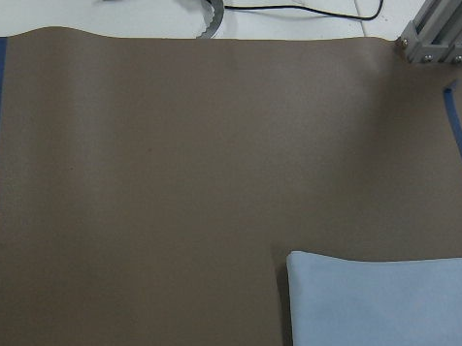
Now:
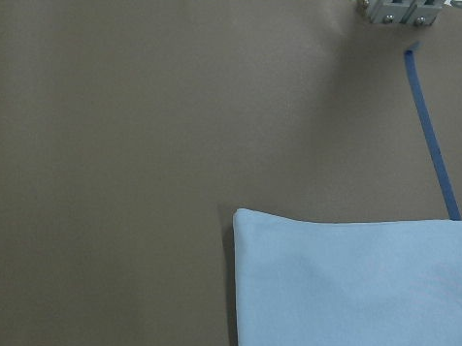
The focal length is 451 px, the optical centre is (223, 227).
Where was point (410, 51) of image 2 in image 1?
[449, 90]
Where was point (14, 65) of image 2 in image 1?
[76, 115]
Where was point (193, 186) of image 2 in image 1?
[247, 228]
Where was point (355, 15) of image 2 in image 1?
[394, 56]
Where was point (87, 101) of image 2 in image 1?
[145, 147]
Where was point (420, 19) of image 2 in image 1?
[458, 58]
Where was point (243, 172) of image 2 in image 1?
[293, 212]
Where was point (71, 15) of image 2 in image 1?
[127, 65]
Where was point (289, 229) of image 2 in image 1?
[341, 268]
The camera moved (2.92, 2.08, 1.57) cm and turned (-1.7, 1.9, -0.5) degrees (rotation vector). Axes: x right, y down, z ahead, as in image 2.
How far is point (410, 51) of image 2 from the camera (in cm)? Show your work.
Same point in image 1: (449, 90)
Lens distortion: small
Without the rotation = (449, 90) rotated by (1.7, -1.9, 0.5) degrees = (434, 79)
Disparity in y = 79 - 51 = 28 px
Pixels from centre = 79 - 227 = -148 px
Depth = (focal length * move down - pixels from centre * move ahead) / disparity = (451 * 2.08 - (-148) * 1.57) / 28 = (938.08 - (-232.36)) / 28 = 1170.44 / 28 = 41.8 cm
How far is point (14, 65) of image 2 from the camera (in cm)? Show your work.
Same point in image 1: (76, 115)
Lens distortion: small
Without the rotation = (76, 115) rotated by (1.7, -1.9, 0.5) degrees = (59, 98)
Disparity in x = 59 - 14 = 45 px
Pixels from centre = 59 - 223 = -164 px
Depth = (focal length * move right - pixels from centre * move ahead) / disparity = (451 * 2.92 - (-164) * 1.57) / 45 = (1316.92 - (-257.48)) / 45 = 1574.4 / 45 = 35.0 cm
